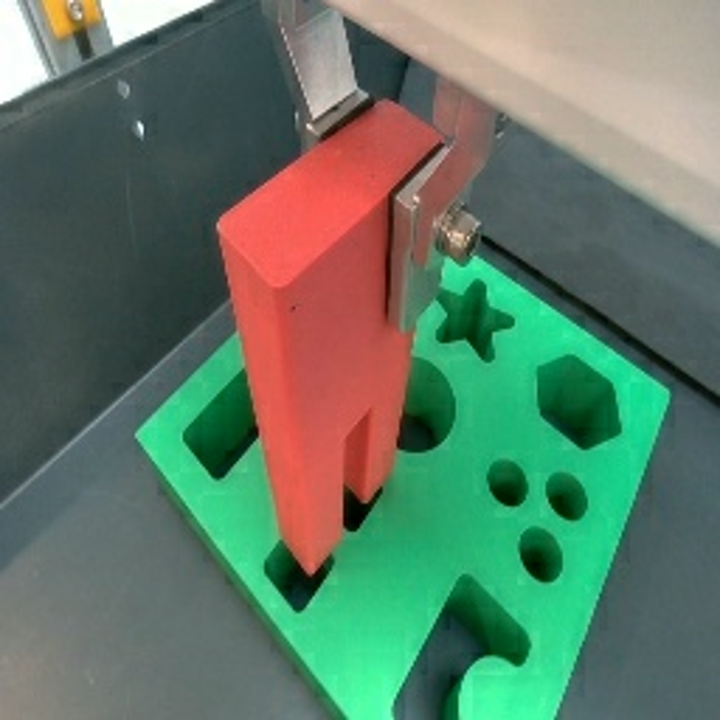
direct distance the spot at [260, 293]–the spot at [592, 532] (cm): 20.5
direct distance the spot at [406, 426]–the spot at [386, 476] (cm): 7.8
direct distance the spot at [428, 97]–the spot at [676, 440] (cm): 29.5
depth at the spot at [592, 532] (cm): 22.5
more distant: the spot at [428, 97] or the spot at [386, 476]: spot at [428, 97]
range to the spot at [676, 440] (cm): 30.8
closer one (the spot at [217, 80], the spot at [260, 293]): spot at [260, 293]
